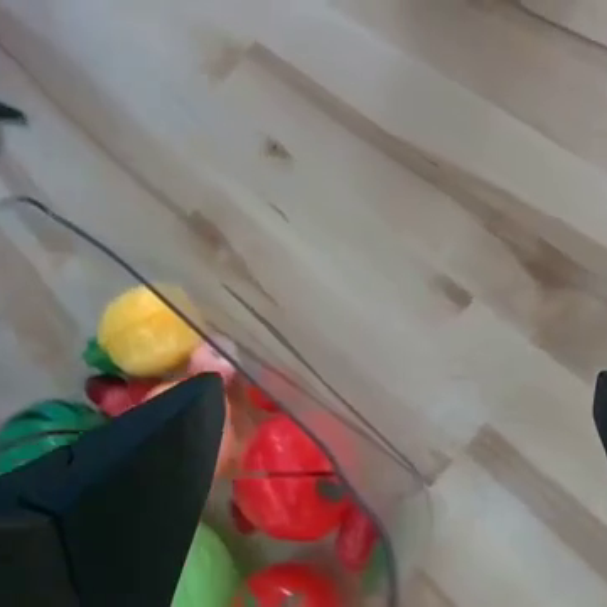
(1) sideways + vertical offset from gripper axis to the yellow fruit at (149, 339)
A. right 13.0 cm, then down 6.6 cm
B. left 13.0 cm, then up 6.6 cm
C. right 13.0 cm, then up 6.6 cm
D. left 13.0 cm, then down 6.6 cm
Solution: D.
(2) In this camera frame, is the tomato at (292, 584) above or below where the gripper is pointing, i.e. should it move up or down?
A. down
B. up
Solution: A.
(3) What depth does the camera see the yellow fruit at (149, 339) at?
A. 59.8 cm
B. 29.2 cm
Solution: B.
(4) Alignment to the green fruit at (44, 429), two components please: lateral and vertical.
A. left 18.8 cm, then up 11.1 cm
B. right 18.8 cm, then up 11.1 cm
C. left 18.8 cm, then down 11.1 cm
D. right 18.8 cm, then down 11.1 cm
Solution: C.
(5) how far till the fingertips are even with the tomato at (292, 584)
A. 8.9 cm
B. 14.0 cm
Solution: A.
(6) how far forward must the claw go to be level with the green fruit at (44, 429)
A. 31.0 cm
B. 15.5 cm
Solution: B.
